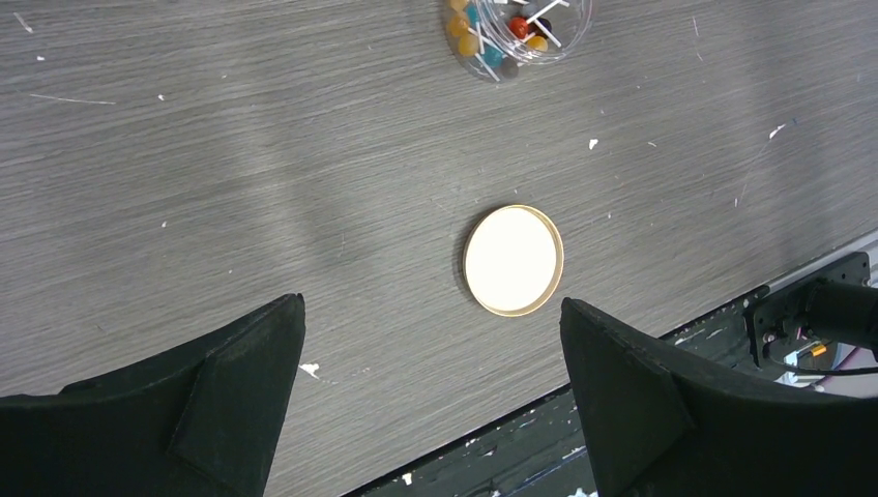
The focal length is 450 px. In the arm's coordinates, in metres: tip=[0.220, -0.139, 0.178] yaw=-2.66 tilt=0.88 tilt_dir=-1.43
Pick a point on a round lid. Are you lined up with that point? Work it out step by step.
Round lid: at (514, 254)
Where the gripper would land, going straight down: (343, 263)
Gap right in the image ~ 0.131 m
Gap up in the image ~ 0.003 m
Image right, in the arm's axes = (cos(yaw), sin(yaw)) = (cos(-2.66), sin(-2.66)) = (-0.886, -0.463)
Image up, in the arm's axes = (-sin(yaw), cos(yaw)) = (0.463, -0.886)
Move = gap right * image right + gap up * image up = 0.131 * (-0.886, -0.463) + 0.003 * (0.463, -0.886) = (-0.115, -0.063) m
Goal = tip + move = (0.220, -0.139) + (-0.115, -0.063) = (0.105, -0.202) m
Distance to move = sqrt((-0.115)**2 + (-0.063)**2) = 0.131 m
Lined up (within 0.02 m)? 0.131 >= 0.02, so no
